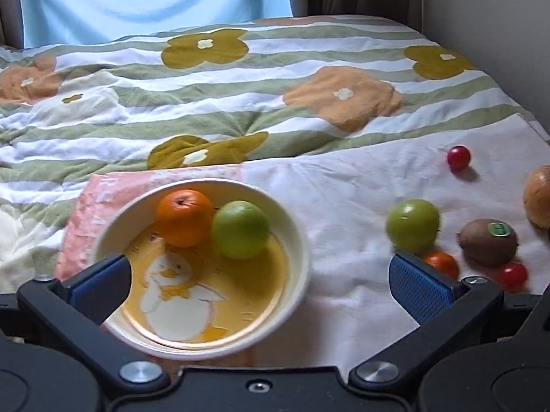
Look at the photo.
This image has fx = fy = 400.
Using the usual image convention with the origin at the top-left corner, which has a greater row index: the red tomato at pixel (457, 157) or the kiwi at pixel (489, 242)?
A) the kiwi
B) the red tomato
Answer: A
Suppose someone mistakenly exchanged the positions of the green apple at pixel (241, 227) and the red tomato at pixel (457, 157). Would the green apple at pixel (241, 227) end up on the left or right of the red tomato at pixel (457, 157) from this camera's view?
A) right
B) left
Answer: A
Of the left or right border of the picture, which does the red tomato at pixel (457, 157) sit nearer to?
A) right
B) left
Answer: A
